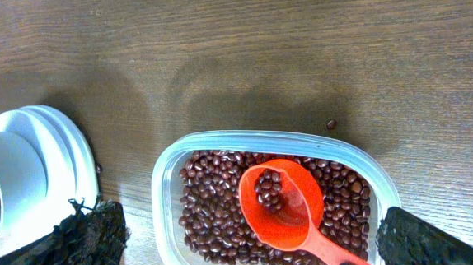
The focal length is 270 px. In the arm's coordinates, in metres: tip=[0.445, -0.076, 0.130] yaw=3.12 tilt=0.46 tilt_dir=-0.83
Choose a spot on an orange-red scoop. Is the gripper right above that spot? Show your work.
Orange-red scoop: at (285, 229)
Going straight down, the gripper lands at: (297, 162)
Offset right in the picture ≈ -0.009 m
Offset up in the picture ≈ -0.050 m
Picture right, in the arm's axes = (cos(yaw), sin(yaw)) = (cos(3.12), sin(3.12)) = (-1.000, 0.022)
Picture up, in the arm's axes = (-sin(yaw), cos(yaw)) = (-0.022, -1.000)
Move = offset right · picture right + offset up · picture up = -0.009 · (-1.000, 0.022) + (-0.050) · (-0.022, -1.000) = (0.010, 0.050) m
Goal = tip + move = (0.445, -0.076) + (0.010, 0.050) = (0.455, -0.026) m
Distance to move = √(0.010² + 0.050²) = 0.051 m
Lined up (within 0.02 m)? 0.051 ≥ 0.02, so no
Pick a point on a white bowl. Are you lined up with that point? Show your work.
White bowl: at (20, 169)
Going straight down, the gripper lands at: (297, 162)
Offset right in the picture ≈ -0.273 m
Offset up in the picture ≈ -0.031 m
Picture right, in the arm's axes = (cos(yaw), sin(yaw)) = (cos(3.12), sin(3.12)) = (-1.000, 0.022)
Picture up, in the arm's axes = (-sin(yaw), cos(yaw)) = (-0.022, -1.000)
Move = offset right · picture right + offset up · picture up = -0.273 · (-1.000, 0.022) + (-0.031) · (-0.022, -1.000) = (0.274, 0.025) m
Goal = tip + move = (0.445, -0.076) + (0.274, 0.025) = (0.719, -0.051) m
Distance to move = √(0.274² + 0.025²) = 0.275 m
Lined up (within 0.02 m)? 0.275 ≥ 0.02, so no
